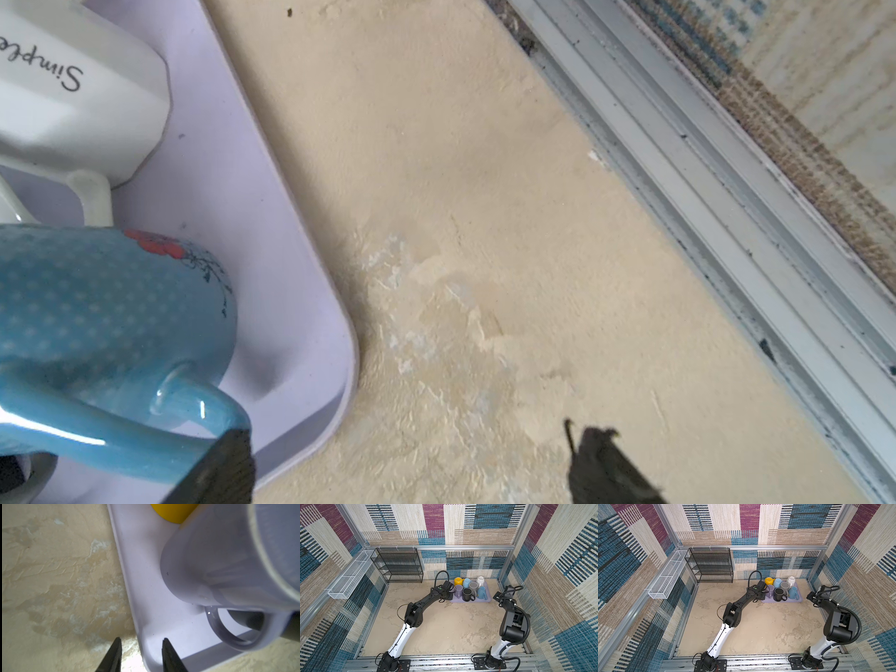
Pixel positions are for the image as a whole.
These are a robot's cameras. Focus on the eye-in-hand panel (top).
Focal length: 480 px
how far do the fingers have to go forward to get to the blue dotted mug at x=34, y=314
Answer in a sentence.

That'd be 2 inches.

Estimate how far the blue dotted mug at x=34, y=314 sits to the left or right of the gripper tips. Answer in a sentence.

That's 4 inches to the left.

